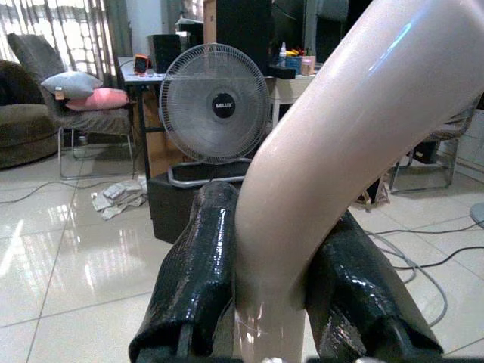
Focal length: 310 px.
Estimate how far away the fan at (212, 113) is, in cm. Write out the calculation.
Physical size ≈ 40.7 cm
Endpoints: (161, 120), (269, 106)
Apparent size = √((269 − 161)² + (120 − 106)²) = 109 px
Depth = focal length × physical size ÷ apparent size = 310 × 40.7 ÷ 109 = 115.8 cm
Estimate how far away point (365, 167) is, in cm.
6.0
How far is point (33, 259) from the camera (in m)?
1.181
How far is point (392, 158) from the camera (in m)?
0.063
